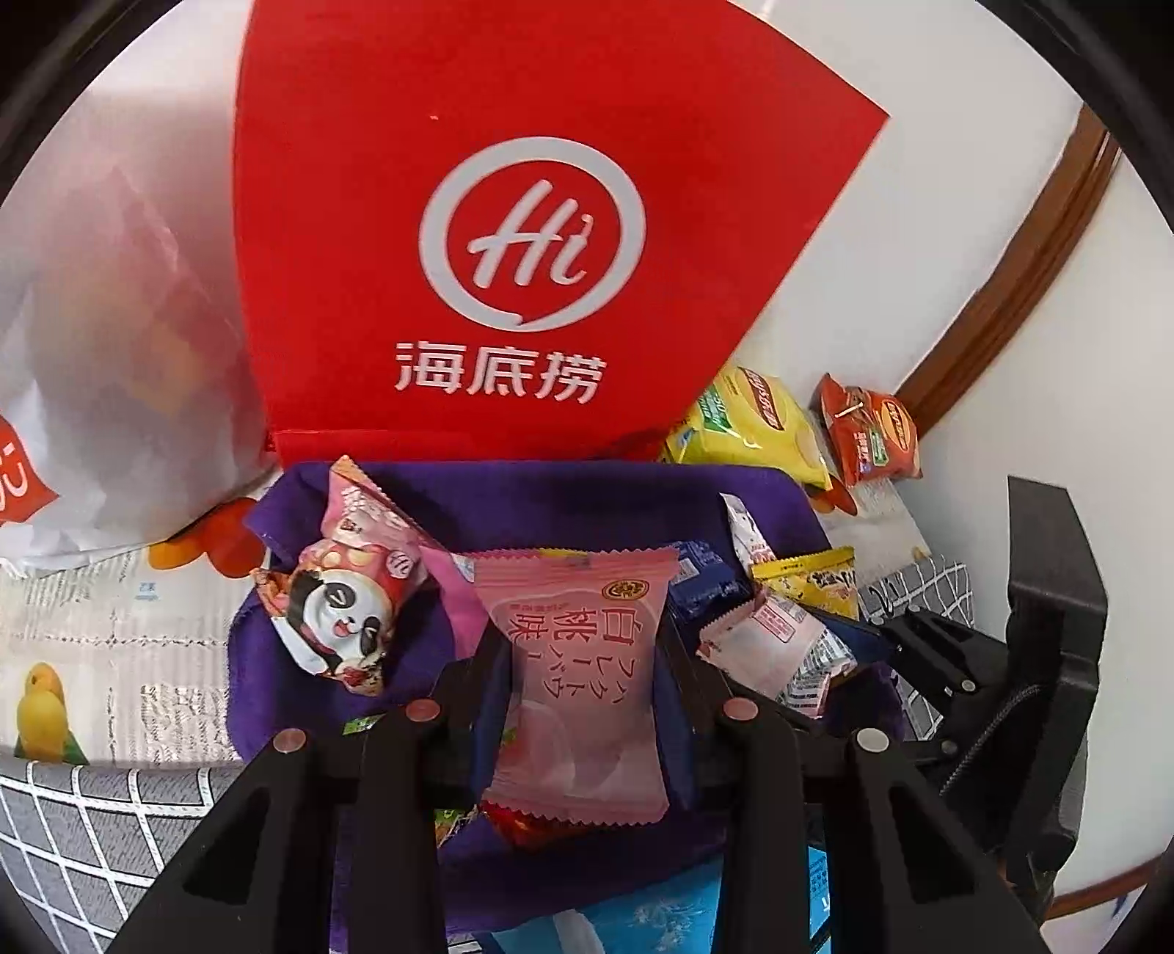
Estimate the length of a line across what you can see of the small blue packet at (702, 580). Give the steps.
Actual size ≈ 4.1 cm
Edges: (687, 541), (713, 606)
Size in the image = √((713 − 687)² + (606 − 541)²) = 70 px
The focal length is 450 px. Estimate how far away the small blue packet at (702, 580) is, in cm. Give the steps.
Depth = focal length × actual size ÷ size in the image = 450 × 4.1 ÷ 70 = 26.4 cm
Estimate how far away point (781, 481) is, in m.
0.306
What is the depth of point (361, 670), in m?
0.152
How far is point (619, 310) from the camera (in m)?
0.178
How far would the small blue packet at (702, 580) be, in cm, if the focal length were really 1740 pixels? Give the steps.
Depth = focal length × actual size ÷ size in the image = 1740 × 4.1 ÷ 70 = 101.9 cm
